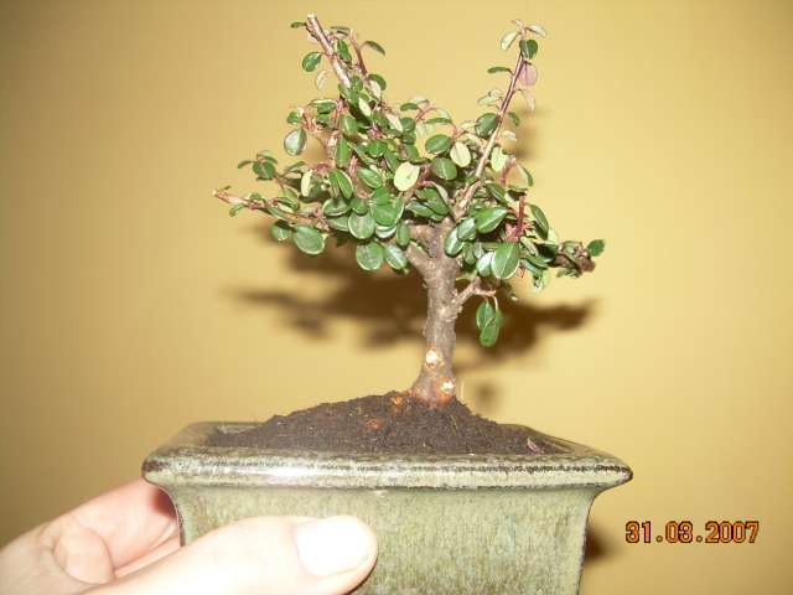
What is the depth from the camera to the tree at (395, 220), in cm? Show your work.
Opposite edges: (307, 15), (571, 276)
Physical span parallel to the image plane ≈ 10.7 cm
Span in the image = √((571 - 307)² + (276 - 15)²) = 371 px
Focal length ≈ 870 px
Distance from the camera = focal length · physical span / span in the image = 870 · 10.7 / 371 = 25.1 cm
